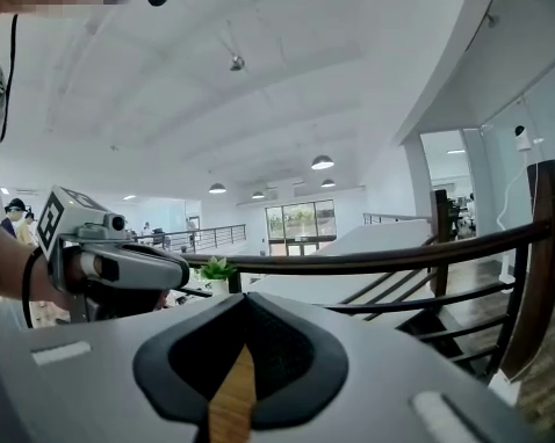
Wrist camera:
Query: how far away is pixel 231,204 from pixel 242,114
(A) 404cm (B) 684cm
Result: (A)
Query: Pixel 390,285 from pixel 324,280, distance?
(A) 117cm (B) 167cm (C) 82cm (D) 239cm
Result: (C)
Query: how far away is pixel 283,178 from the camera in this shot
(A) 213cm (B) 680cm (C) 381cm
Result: (B)
